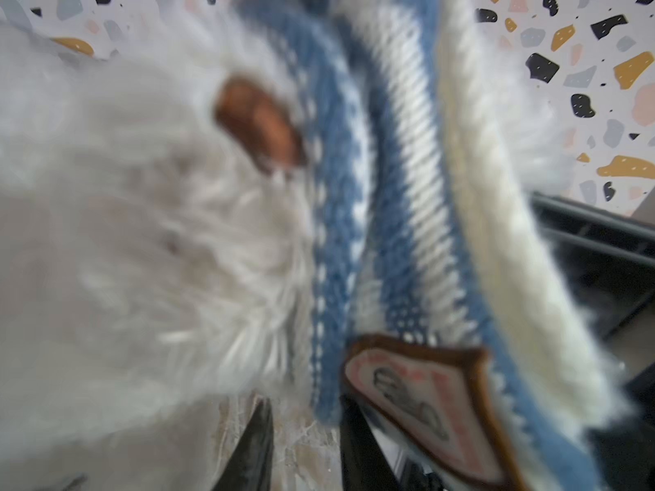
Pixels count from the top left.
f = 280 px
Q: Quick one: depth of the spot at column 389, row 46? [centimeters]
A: 4.9 cm
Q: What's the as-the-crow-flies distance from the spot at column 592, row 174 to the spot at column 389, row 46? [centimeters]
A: 69.7 cm
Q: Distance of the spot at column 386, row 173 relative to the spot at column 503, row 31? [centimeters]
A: 73.3 cm
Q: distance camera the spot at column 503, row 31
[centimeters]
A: 58.6 cm
